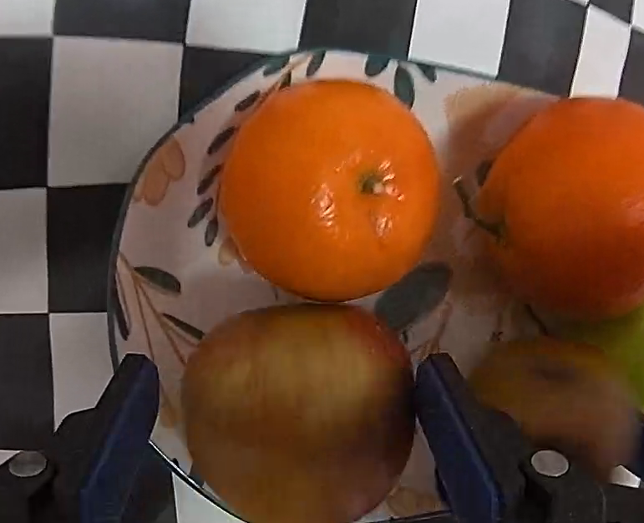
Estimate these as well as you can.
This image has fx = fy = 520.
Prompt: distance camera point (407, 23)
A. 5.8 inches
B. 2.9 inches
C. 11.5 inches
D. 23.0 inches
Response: A

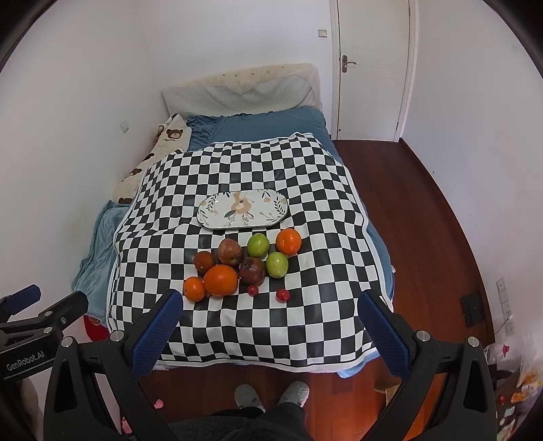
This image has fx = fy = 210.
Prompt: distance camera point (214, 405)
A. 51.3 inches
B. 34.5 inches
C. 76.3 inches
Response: B

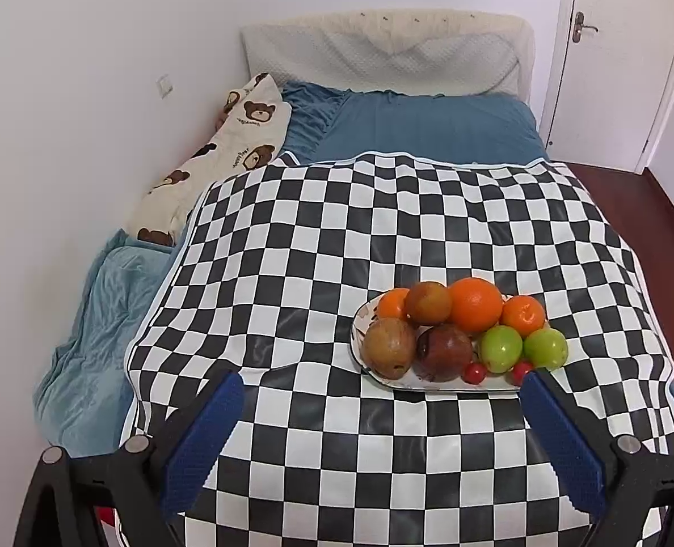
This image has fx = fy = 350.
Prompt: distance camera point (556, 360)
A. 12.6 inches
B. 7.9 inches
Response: A

